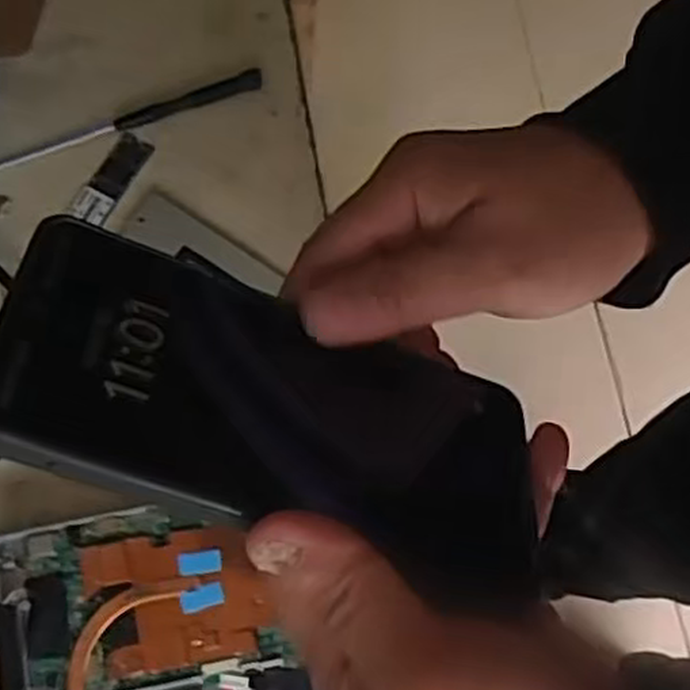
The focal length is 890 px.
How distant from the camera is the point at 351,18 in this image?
1.590 m

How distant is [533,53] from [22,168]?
53.15 inches

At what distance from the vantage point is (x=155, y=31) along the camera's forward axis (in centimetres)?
54.1

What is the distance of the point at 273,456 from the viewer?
0.238 metres

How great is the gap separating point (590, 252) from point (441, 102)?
4.804ft

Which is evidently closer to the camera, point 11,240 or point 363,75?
point 11,240

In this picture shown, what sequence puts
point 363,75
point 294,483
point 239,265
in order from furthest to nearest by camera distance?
point 363,75
point 239,265
point 294,483

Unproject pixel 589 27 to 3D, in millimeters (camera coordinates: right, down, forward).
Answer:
(447, -583, 1666)

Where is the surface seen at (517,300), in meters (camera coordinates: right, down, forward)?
(0.049, -0.013, 0.256)

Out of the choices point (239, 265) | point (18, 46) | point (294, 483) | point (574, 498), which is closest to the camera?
point (294, 483)

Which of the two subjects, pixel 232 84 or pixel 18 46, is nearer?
pixel 18 46

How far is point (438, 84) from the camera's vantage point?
1648 millimetres

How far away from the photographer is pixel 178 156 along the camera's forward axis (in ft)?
1.692

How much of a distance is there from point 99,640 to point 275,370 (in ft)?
0.750

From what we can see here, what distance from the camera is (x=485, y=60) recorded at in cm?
165.6

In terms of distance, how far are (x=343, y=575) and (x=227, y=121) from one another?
0.373m

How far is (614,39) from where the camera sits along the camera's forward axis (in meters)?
1.684

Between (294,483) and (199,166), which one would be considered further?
(199,166)

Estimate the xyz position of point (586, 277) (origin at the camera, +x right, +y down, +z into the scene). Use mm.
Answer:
(68, -19, 254)

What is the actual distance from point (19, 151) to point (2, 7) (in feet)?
0.490

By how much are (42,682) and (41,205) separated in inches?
10.28

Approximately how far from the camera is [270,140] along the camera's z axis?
0.527 metres

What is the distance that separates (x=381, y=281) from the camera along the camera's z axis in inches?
10.28
